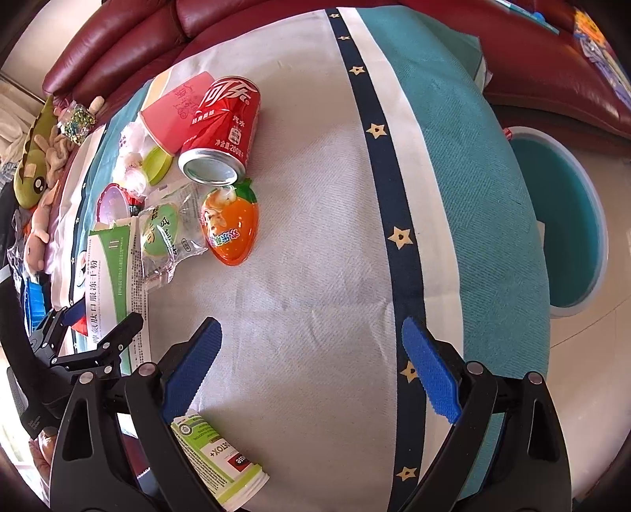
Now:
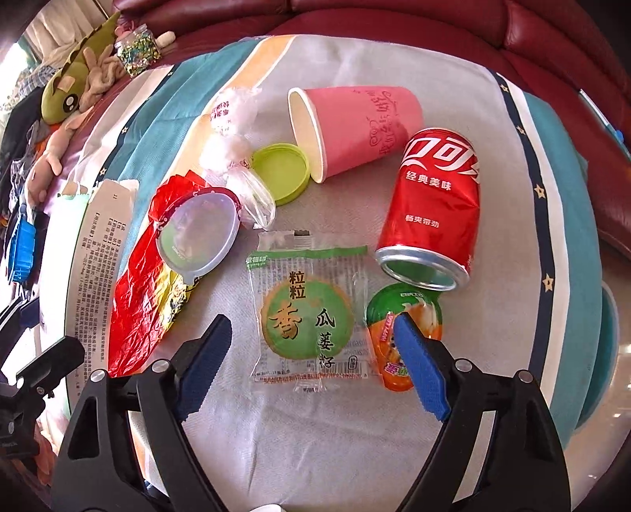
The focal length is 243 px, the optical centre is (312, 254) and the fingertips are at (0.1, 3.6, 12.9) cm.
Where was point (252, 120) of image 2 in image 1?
[140, 139]
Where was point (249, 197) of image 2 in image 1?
[136, 182]
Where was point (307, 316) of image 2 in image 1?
[156, 225]
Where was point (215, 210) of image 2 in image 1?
[122, 198]
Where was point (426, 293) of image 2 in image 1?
[233, 183]
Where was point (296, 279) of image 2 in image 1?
[155, 210]
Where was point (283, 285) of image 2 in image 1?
[149, 216]
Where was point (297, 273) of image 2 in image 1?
[156, 206]
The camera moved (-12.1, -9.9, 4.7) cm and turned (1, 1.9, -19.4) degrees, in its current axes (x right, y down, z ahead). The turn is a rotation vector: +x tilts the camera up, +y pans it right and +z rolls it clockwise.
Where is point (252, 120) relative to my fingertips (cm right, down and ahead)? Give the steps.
Match in image 1: (140, 139)
Lens distortion: too large to triangulate
Estimated depth: about 18.5 cm
Right of the camera: about -5.2 cm
Down from the camera: about -11.7 cm
From the fingertips = (right, down, depth) - fingertips = (-5.2, -11.7, 18.5) - (0.1, 3.6, 12.9) = (-5.3, -15.3, 5.6) cm
Is that point where the fingertips would close? no
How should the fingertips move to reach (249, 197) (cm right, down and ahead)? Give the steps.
Match in image 1: (136, 182)
Lens distortion: too large to triangulate
Estimated depth: about 15.5 cm
Right of the camera: about -4.1 cm
Down from the camera: about -3.8 cm
From the fingertips = (right, down, depth) - fingertips = (-4.1, -3.8, 15.5) - (0.1, 3.6, 12.9) = (-4.2, -7.4, 2.6) cm
Is that point where the fingertips would close? no
